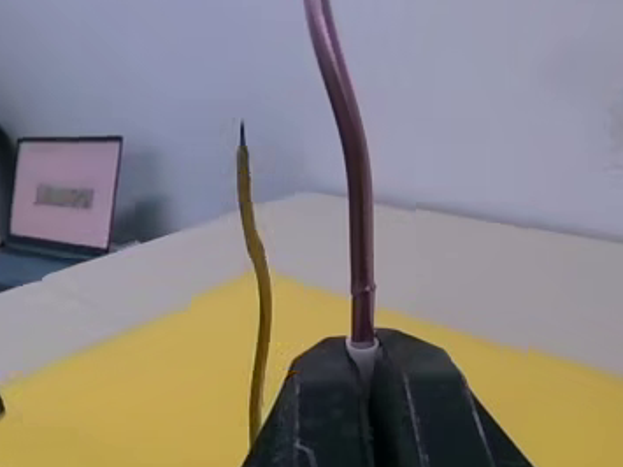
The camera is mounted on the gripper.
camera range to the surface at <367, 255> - 3.9 inches.
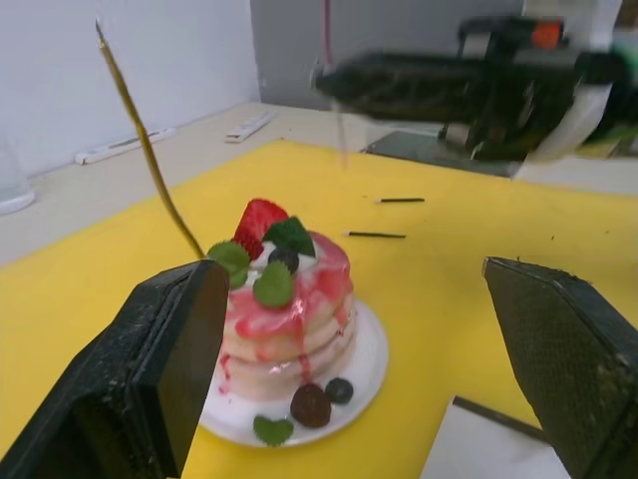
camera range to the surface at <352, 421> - 8.2 inches.
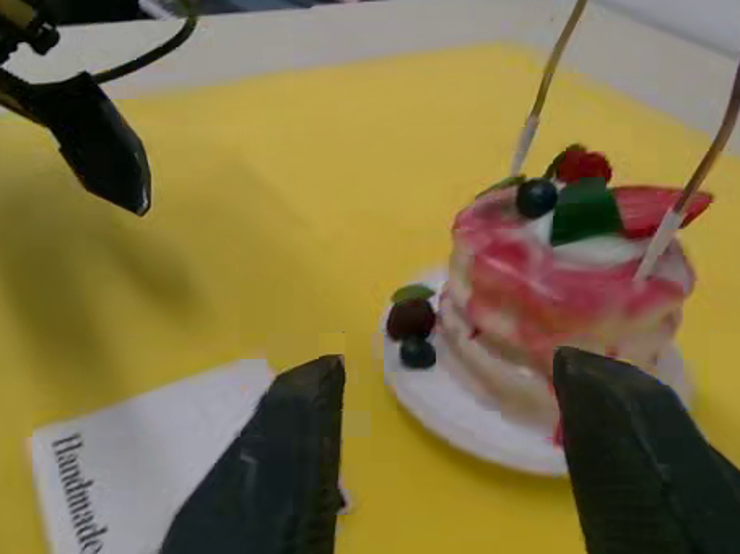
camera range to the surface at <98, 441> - 8.5 inches.
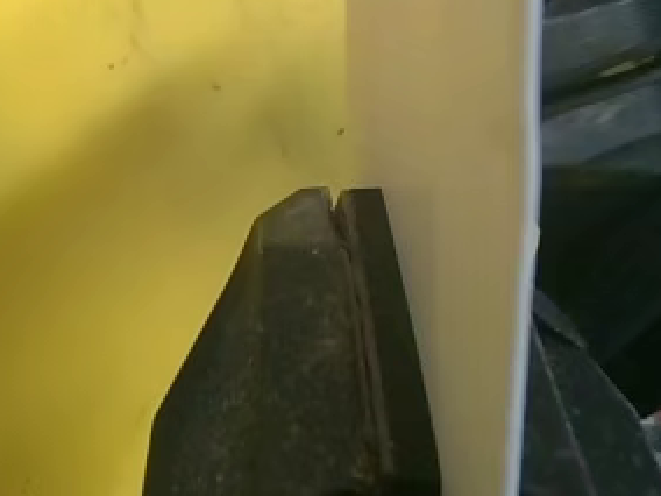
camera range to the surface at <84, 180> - 8.0 inches.
